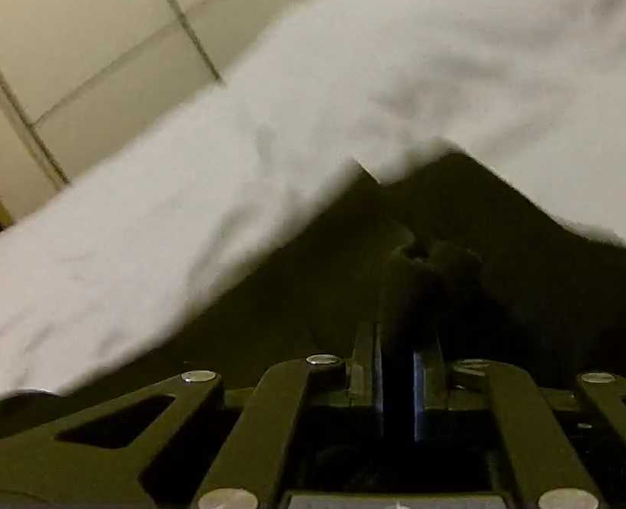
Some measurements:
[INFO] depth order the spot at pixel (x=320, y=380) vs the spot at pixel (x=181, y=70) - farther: The spot at pixel (x=181, y=70).
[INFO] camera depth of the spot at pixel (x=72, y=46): 199cm.
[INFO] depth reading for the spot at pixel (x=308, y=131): 49cm.
